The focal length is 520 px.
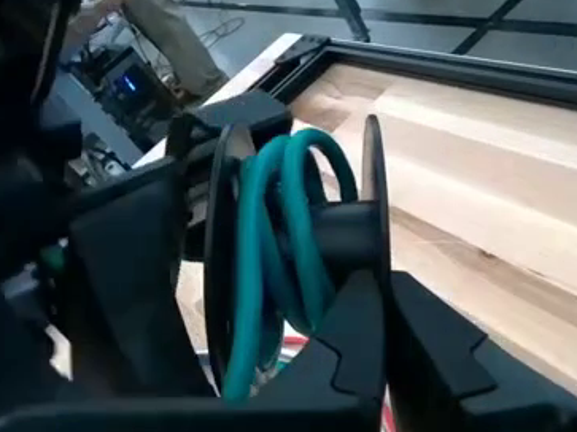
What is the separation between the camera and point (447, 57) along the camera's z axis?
0.492m

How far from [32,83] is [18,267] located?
1.57 inches

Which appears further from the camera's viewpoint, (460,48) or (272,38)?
(272,38)

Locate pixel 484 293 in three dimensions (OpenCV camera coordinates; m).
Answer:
(0.125, 0.049, 0.320)

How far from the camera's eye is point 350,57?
61.5cm

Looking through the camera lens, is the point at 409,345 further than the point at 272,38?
No

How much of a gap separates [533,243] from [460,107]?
0.582 ft

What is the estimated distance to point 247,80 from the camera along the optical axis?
740 mm

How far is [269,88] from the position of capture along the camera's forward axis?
0.652m

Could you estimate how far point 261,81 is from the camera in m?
0.671

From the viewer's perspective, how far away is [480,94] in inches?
17.78

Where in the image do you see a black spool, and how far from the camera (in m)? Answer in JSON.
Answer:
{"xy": [350, 235], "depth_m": 0.112}

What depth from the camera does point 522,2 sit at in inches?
78.40

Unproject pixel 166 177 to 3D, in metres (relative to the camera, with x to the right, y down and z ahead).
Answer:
(-0.031, -0.010, 0.134)

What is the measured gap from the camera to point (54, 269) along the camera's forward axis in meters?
0.119

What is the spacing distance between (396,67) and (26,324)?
50.1 cm

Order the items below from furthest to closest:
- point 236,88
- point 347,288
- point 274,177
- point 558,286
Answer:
point 236,88
point 558,286
point 274,177
point 347,288

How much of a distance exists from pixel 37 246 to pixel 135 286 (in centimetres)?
2.6
